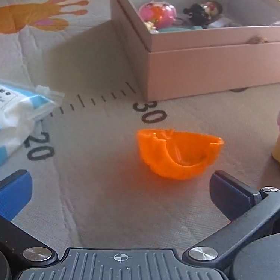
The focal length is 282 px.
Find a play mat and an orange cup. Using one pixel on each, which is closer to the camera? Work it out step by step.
Play mat: pixel (81, 44), depth ≈ 35.4 cm
Orange cup: pixel (177, 155), depth ≈ 18.9 cm
Compare the depths: 18.9 < 35.4
Closer: orange cup
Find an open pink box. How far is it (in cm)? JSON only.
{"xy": [228, 55], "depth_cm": 24.0}
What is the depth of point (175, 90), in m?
0.255
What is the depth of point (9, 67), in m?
0.318
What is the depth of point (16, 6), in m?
0.510
